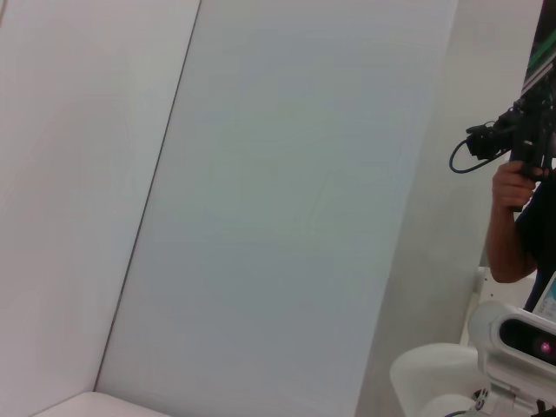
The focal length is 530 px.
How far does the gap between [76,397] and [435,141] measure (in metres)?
1.215

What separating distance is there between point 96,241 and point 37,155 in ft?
0.641

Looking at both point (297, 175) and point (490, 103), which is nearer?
point (297, 175)

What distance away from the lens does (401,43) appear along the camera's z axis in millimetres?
780

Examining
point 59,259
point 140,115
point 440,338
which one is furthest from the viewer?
point 440,338

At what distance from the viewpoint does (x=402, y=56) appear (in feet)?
2.559

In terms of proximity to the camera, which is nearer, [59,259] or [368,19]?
[59,259]

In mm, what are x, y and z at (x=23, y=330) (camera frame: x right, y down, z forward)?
(-274, 132, 589)

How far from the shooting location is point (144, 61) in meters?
0.694

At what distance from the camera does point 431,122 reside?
1586 mm

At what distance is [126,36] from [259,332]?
1.454ft

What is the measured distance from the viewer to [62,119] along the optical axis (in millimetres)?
556

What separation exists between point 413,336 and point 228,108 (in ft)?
3.362

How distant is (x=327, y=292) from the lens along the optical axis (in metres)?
0.777

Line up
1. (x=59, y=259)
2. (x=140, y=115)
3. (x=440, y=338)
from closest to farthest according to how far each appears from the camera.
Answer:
1. (x=59, y=259)
2. (x=140, y=115)
3. (x=440, y=338)

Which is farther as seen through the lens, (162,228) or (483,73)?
(483,73)

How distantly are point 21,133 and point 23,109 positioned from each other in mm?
23

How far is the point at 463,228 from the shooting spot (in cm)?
155.5

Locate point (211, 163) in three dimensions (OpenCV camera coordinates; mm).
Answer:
(-92, -72, 805)

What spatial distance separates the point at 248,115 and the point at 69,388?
0.463 meters

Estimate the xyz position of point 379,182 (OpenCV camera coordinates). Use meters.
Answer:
(0.157, -0.042, 0.777)

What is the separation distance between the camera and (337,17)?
2.589ft

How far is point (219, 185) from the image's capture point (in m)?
0.802
